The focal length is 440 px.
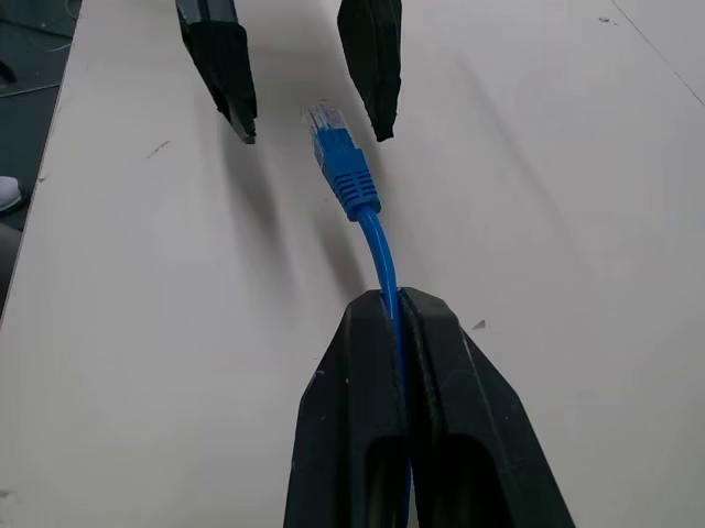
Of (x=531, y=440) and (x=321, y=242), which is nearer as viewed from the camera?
(x=531, y=440)

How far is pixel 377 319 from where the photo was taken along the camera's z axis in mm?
76

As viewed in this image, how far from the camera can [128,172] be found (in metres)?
0.181

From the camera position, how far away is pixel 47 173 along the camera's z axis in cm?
17.6

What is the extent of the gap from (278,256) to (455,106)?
5.39 inches

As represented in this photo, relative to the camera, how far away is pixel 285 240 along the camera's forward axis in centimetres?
17.7

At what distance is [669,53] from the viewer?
1.038 ft

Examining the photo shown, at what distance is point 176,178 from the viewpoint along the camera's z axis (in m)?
0.183

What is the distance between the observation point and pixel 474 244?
19.0 cm

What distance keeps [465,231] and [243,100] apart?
0.356 ft

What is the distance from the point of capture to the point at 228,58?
0.451 ft

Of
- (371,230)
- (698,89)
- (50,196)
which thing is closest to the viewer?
(371,230)

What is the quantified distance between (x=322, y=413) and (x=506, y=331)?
0.415ft

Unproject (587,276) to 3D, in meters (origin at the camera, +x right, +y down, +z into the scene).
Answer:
(0.108, 0.006, 0.193)

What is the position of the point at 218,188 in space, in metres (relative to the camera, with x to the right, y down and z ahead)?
(-0.054, -0.032, 0.184)

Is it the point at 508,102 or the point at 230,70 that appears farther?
the point at 508,102

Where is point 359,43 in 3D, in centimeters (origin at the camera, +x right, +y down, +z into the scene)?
(0.5, -8.1, 15.9)

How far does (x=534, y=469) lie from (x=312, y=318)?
11.0 centimetres

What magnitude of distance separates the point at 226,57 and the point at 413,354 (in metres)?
0.114

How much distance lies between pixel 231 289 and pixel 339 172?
2.64 inches

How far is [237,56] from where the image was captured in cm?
13.8

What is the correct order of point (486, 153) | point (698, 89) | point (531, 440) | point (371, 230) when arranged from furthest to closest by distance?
1. point (698, 89)
2. point (486, 153)
3. point (371, 230)
4. point (531, 440)

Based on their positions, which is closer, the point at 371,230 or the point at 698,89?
the point at 371,230
